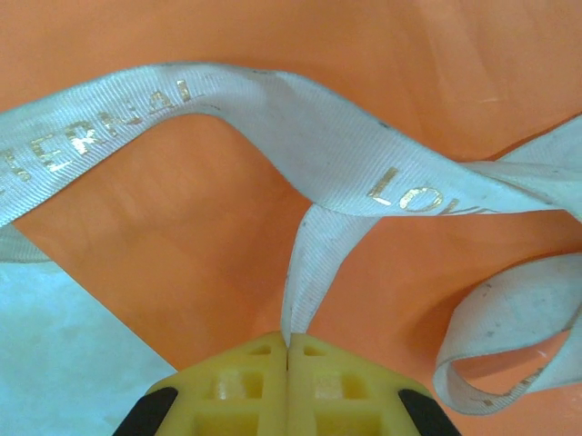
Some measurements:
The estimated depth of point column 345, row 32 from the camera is 0.092 m.
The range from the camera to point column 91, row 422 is 0.139 m.
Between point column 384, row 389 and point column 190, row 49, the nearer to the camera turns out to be point column 384, row 389.
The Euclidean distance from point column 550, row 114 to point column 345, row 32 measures 0.061 m.
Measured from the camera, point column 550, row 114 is 0.097 m away.
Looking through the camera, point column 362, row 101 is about 0.097 m away.
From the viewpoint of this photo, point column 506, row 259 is 0.116 m away.
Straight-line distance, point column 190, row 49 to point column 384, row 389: 0.090 m.
